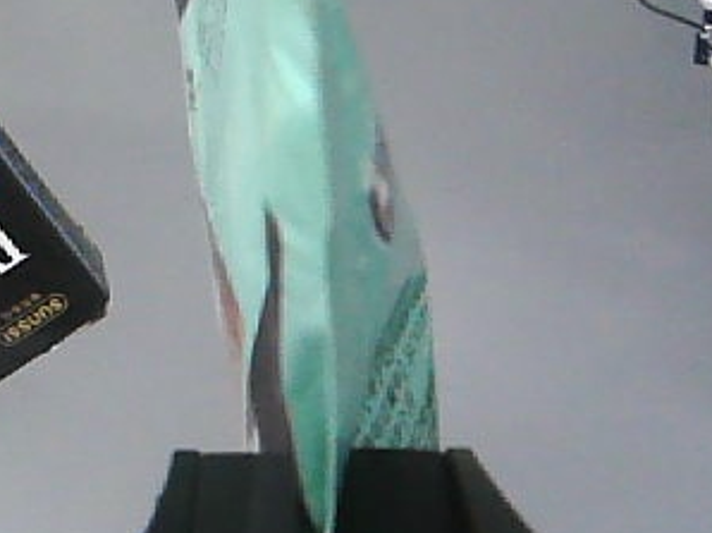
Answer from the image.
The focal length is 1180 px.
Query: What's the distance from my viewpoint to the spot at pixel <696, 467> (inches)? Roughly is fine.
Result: 54 in
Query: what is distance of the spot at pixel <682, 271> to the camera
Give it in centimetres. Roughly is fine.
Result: 160 cm
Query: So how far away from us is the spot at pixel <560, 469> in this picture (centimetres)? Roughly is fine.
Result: 142 cm
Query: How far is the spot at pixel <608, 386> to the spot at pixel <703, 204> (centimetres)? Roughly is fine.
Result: 35 cm
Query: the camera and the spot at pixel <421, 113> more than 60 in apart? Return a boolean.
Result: true
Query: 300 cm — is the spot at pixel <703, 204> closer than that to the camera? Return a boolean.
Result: true
